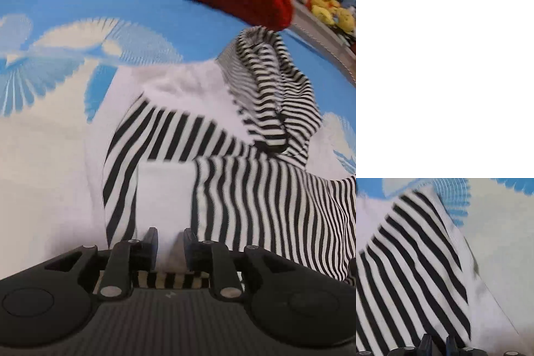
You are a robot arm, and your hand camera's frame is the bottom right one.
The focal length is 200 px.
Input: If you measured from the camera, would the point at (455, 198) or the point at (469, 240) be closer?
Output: It looks like the point at (469, 240) is nearer.
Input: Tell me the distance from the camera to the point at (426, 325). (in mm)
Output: 189 mm from the camera.
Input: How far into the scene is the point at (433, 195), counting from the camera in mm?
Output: Somewhere near 250 mm.
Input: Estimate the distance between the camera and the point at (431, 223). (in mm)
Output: It's 232 mm away.
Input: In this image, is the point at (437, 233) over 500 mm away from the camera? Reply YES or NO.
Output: NO
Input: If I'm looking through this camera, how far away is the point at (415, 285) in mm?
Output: The depth is 213 mm.
